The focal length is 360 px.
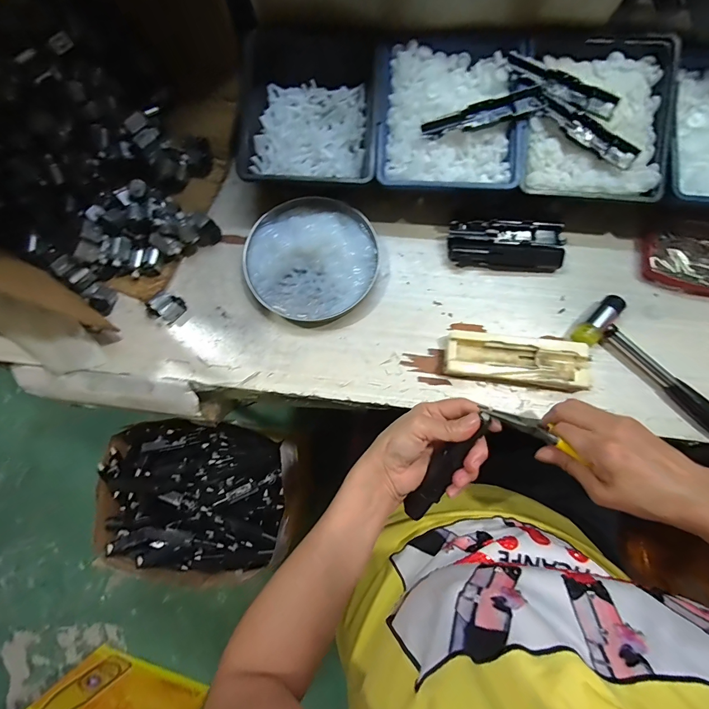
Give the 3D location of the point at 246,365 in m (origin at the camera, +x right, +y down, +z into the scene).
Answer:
(-0.115, 0.012, 0.380)

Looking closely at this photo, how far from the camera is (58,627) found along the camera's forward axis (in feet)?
2.994

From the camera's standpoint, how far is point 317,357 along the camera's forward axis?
0.382 metres

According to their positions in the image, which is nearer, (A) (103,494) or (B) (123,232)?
(B) (123,232)

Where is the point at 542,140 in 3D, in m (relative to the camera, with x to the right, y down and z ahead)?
(0.194, -0.221, 0.368)

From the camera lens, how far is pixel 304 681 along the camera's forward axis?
26.3cm

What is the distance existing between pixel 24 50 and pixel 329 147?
1.002 ft

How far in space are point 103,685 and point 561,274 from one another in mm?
1202

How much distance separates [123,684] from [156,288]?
0.976m

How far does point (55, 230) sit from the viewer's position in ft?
1.226

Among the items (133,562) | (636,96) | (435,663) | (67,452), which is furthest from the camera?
(67,452)

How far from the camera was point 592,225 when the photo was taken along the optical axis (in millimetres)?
403

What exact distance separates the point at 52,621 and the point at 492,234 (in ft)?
4.415

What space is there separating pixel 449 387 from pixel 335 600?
21.6 centimetres

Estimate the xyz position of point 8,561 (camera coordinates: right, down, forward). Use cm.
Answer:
(-90.3, 54.1, 93.0)

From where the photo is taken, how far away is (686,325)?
37.5 centimetres

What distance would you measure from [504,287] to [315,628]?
0.362 metres

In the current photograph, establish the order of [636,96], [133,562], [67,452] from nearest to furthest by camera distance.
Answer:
[636,96], [133,562], [67,452]

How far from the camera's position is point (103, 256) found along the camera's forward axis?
0.374 m

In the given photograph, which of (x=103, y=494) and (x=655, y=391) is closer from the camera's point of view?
(x=655, y=391)

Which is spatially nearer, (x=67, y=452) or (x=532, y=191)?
(x=532, y=191)

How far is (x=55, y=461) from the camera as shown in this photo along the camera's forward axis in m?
0.946

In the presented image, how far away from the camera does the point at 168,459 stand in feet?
2.058
